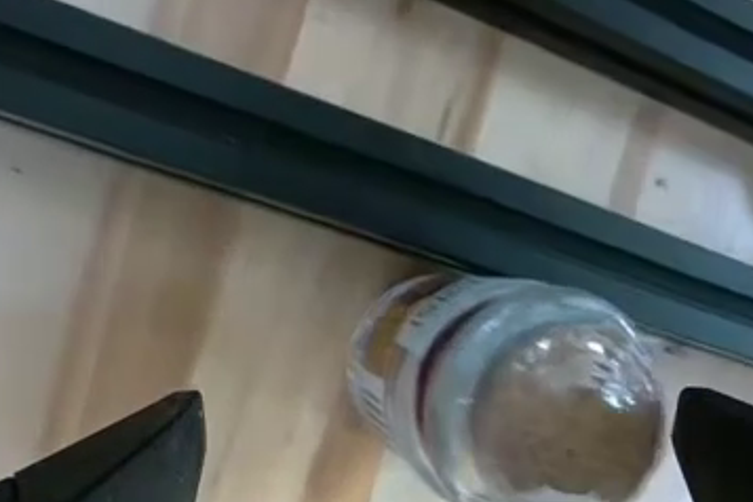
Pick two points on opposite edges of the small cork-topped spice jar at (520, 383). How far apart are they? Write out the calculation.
Real span: about 3.9 cm
Edges: (427, 482), (599, 300)
Apparent span = sqrt((599 - 427)^2 + (482 - 300)^2) = 250 px
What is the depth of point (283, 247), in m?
0.141
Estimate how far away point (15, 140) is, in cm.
12.7
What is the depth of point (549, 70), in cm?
15.5
